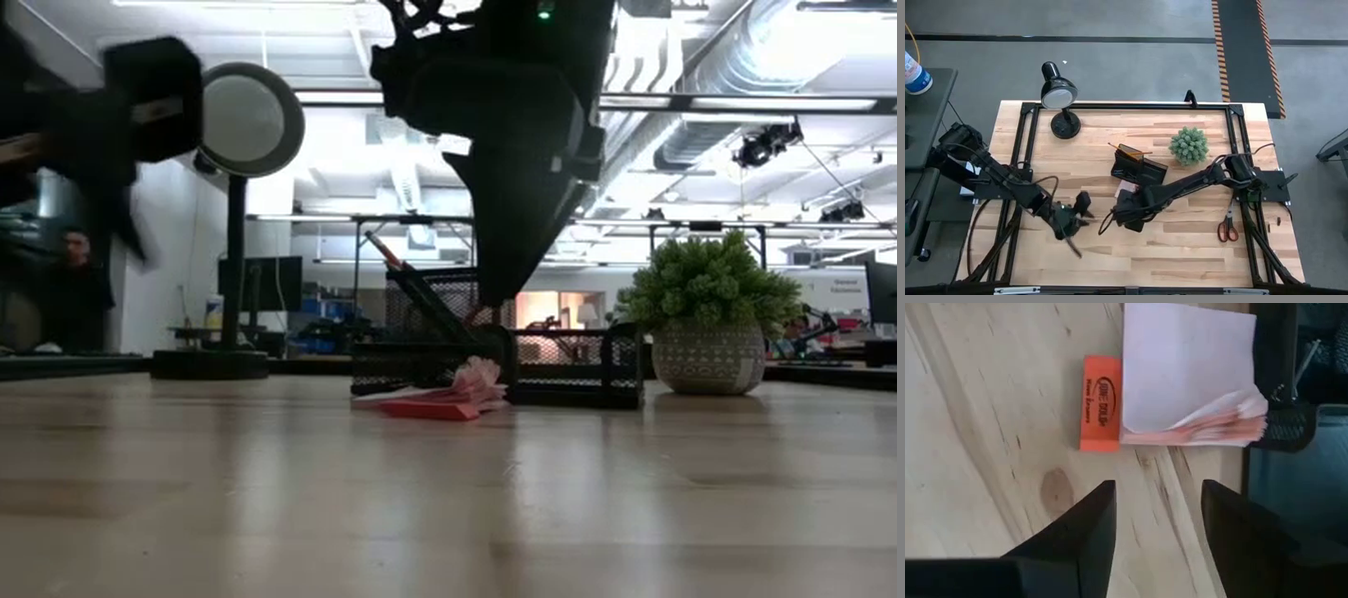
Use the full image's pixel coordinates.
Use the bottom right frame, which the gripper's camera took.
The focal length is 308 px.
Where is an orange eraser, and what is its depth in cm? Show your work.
Position in the image: (1100, 402)
Endpoints: (1099, 451), (1104, 356)
Apparent size = √((1104 - 1099)² + (451 - 356)²) = 95 px
Actual size ≈ 4.7 cm
Depth = focal length × actual size / apparent size = 308 × 4.7 / 95 = 15.2 cm
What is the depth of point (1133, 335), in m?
0.154
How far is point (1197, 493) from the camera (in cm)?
17.2
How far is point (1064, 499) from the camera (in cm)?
15.3
